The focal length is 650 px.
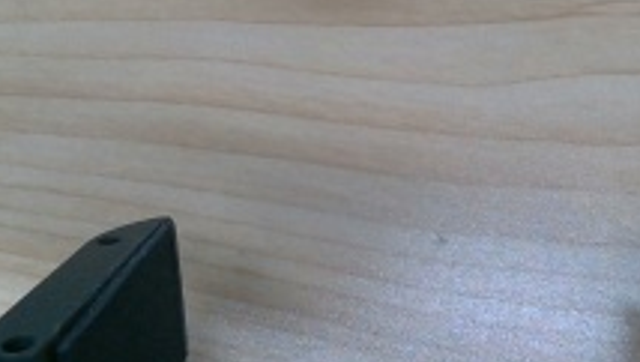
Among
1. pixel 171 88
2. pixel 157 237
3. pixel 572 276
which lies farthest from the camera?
pixel 171 88

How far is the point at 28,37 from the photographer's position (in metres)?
0.14

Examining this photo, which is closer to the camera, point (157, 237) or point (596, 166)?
point (157, 237)

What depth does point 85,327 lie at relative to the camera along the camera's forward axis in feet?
0.21

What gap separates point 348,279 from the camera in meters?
0.11

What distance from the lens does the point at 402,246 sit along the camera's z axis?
108 mm

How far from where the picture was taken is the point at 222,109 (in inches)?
4.99

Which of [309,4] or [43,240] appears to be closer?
[43,240]

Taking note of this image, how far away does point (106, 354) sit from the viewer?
0.07m

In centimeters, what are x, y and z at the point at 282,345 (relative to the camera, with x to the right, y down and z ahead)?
(-0.6, 2.6, 10.1)

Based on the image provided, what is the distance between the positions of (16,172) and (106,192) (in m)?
0.02

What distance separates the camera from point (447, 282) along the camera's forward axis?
104mm

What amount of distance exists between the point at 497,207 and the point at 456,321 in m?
0.02

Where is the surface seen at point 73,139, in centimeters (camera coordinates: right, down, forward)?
(-4.5, -0.7, 12.5)

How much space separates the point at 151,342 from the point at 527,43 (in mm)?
94

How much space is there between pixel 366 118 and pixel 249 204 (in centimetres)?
2.8

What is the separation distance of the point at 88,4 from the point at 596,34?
0.11 m

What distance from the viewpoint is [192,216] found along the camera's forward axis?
115mm

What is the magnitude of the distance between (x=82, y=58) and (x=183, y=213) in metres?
0.04

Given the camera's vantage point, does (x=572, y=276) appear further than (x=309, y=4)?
No

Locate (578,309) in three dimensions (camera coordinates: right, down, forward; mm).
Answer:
(42, 21, 100)

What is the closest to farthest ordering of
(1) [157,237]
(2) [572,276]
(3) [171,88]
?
1. (1) [157,237]
2. (2) [572,276]
3. (3) [171,88]

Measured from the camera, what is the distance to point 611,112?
0.394 ft
